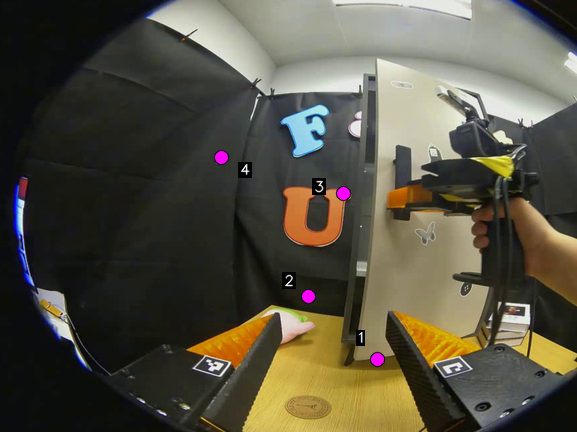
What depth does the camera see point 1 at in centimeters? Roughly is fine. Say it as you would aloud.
Forty-three centimetres
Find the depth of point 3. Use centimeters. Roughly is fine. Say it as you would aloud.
Ninety-one centimetres
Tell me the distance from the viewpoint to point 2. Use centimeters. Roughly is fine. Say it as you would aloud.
Ninety centimetres
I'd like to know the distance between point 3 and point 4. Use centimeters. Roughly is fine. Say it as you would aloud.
Sixty centimetres
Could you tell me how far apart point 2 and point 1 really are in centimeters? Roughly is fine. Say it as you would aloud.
Forty-nine centimetres
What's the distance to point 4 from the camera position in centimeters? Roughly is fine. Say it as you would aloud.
Ninety-four centimetres
